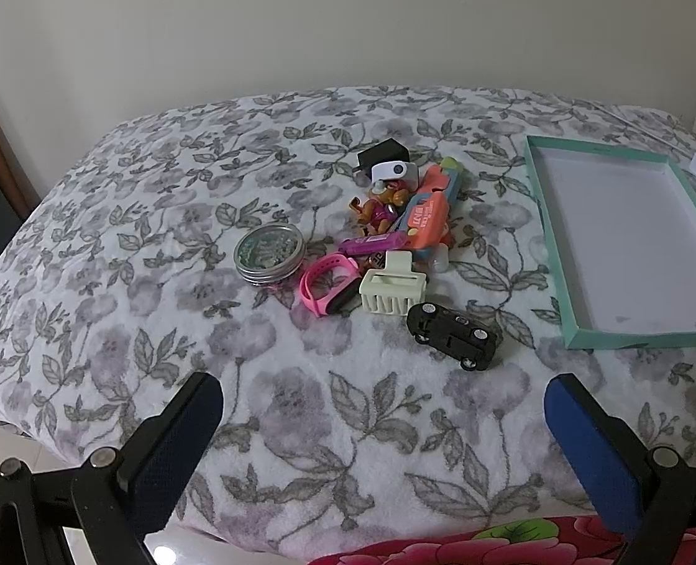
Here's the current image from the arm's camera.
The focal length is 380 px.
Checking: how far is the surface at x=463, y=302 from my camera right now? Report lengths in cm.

~32.1 centimeters

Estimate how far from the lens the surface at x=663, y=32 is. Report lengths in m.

~0.404 meters

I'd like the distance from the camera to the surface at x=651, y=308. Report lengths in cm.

~27.3 centimeters

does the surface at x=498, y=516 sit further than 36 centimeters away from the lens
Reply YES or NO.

NO

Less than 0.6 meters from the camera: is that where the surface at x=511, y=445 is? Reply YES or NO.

YES

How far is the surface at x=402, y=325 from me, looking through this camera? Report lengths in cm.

~31.6 centimeters

